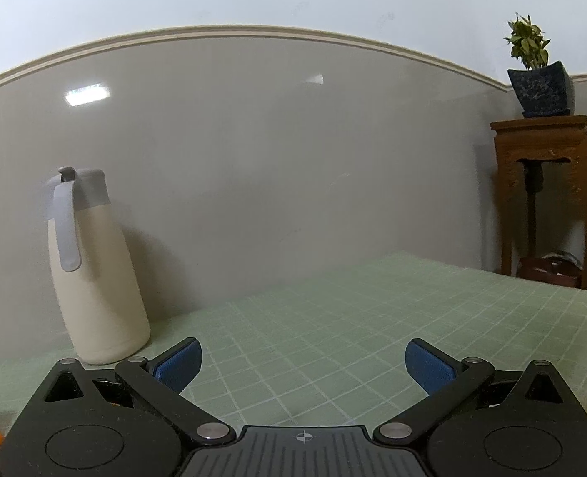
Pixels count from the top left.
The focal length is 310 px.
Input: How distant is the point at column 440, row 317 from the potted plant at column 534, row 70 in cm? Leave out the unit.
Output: 80.8
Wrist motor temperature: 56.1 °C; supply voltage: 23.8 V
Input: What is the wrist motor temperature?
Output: 56.1 °C
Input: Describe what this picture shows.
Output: A black two-fingered gripper is in front of a pale green tiled surface, with a cream and grey jug on the left and a plant on a wooden stand at the right, against a grey wall.
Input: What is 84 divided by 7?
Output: 84 divided by 7 is 12.
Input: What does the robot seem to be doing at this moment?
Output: The gripper is open and holding nothing in view, so the task isn't clear from this photo.
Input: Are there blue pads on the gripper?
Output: Yes, there are.
